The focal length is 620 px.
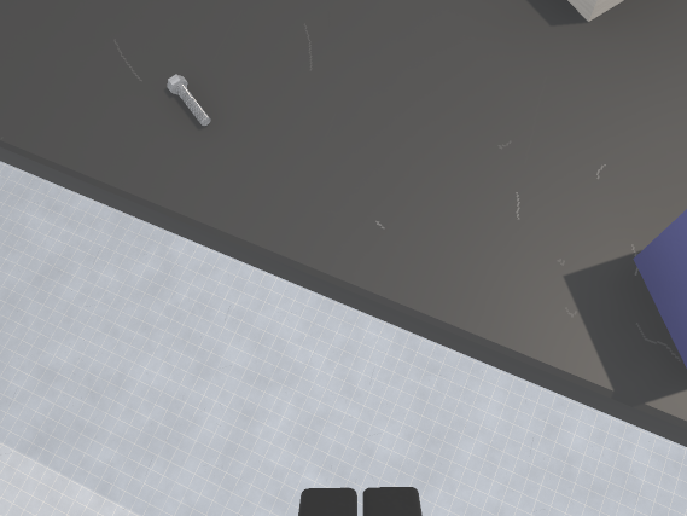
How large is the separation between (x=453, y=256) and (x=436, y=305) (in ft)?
0.057

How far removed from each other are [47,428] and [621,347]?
1089 mm

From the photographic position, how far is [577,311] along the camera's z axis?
19.5cm

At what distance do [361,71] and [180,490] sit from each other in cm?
94.1

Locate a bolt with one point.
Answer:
[187, 98]

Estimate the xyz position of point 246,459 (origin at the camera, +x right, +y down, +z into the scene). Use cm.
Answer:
(-15.7, 32.8, 102.0)

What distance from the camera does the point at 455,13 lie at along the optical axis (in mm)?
235

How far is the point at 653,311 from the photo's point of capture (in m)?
0.193

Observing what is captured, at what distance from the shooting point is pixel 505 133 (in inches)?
8.56

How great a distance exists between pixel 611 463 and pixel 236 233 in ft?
3.062

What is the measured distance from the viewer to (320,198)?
21.7cm

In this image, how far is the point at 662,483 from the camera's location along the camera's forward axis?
94.4 cm

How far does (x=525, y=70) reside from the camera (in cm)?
22.4

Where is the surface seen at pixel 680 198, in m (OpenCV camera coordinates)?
(0.112, -0.020, 0.203)

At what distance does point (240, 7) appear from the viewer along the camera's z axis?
24.6 centimetres
